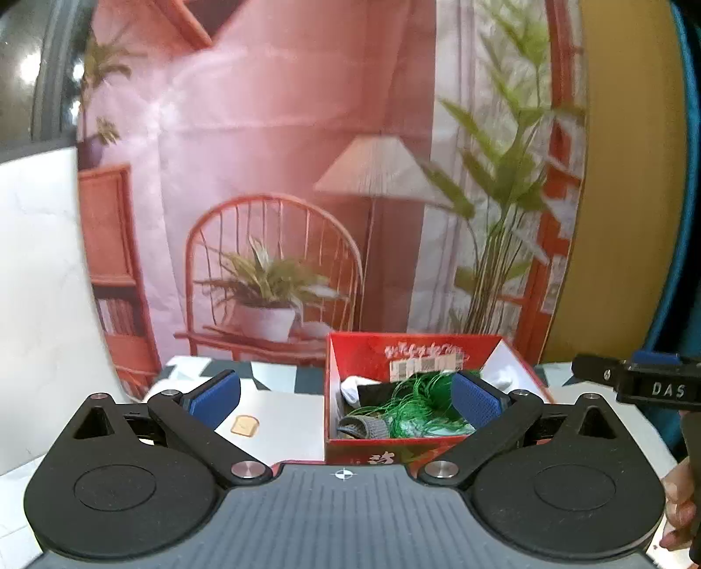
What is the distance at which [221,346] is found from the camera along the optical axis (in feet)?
2.408

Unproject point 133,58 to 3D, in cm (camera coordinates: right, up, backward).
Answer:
(-45.3, 49.6, -43.3)

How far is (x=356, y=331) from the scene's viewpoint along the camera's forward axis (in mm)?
708

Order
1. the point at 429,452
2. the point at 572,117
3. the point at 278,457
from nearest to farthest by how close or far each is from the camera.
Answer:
the point at 429,452, the point at 278,457, the point at 572,117

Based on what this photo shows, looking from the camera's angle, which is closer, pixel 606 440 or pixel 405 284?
pixel 606 440

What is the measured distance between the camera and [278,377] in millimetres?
569

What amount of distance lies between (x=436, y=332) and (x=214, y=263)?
513 millimetres

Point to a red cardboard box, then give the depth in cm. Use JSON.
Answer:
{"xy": [373, 357], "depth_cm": 49.2}

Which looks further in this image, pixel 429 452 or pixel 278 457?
pixel 278 457

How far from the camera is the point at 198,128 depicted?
0.528m

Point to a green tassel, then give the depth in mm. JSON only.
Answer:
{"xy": [421, 403], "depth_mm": 373}

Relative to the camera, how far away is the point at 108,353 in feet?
2.870

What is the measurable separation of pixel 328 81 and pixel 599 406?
0.610m

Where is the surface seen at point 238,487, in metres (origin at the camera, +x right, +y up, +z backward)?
(-0.022, -0.039, -0.053)

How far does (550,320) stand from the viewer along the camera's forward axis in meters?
0.675

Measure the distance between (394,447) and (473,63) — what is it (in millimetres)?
655

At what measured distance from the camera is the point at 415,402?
372 mm

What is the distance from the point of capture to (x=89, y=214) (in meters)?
0.578

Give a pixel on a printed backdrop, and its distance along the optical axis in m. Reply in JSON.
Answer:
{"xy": [307, 175], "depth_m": 0.584}

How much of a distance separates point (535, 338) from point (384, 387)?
515 mm
